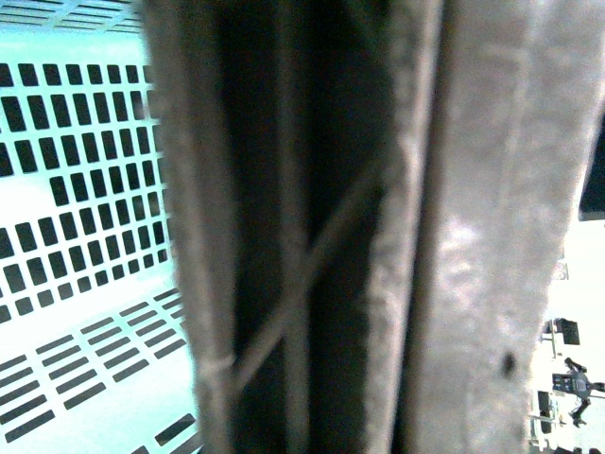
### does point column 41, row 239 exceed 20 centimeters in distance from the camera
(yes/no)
yes

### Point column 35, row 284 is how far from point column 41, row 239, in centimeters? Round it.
I get 3 centimeters.

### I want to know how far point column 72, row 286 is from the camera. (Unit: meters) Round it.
The camera is 0.28 meters from point column 72, row 286.

